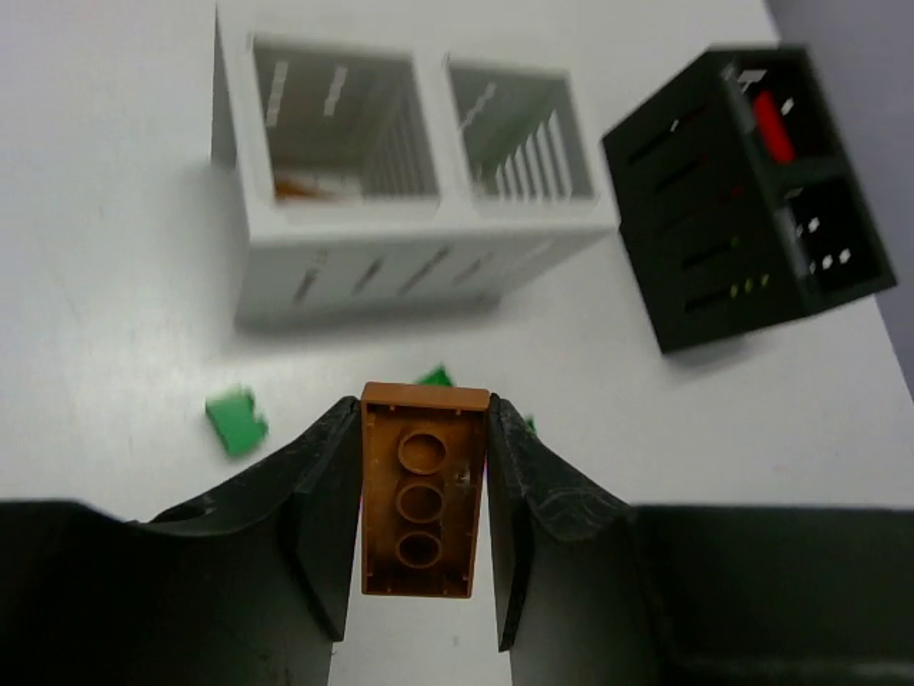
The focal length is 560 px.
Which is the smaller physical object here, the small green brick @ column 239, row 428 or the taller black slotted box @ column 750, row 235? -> The small green brick
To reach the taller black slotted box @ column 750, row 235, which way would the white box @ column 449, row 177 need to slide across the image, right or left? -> Right
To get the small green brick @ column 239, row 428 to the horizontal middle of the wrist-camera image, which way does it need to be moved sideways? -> Right
